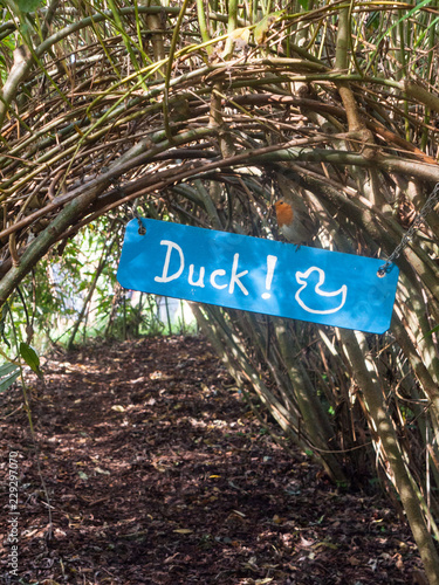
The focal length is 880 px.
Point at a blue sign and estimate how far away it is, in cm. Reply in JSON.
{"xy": [258, 275], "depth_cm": 129.0}
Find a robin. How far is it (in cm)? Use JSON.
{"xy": [293, 215], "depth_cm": 141.7}
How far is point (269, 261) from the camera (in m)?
1.29
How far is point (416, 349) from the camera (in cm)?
159.3
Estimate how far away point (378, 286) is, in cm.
127.8
